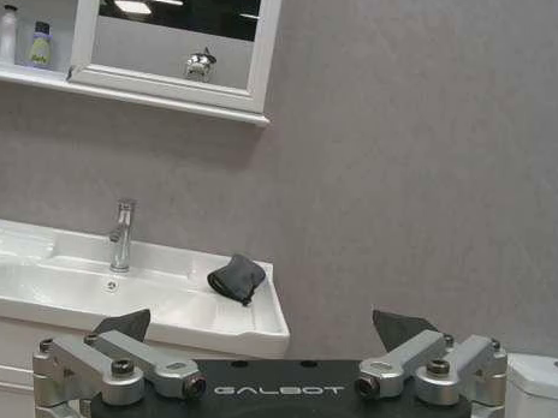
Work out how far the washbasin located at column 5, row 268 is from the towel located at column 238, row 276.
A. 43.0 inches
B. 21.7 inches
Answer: B. 21.7 inches
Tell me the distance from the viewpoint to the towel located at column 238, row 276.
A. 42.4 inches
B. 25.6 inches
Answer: A. 42.4 inches
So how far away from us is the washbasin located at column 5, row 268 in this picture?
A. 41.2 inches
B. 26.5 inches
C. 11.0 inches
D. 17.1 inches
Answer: A. 41.2 inches
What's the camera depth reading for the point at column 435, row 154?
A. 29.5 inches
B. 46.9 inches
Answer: B. 46.9 inches
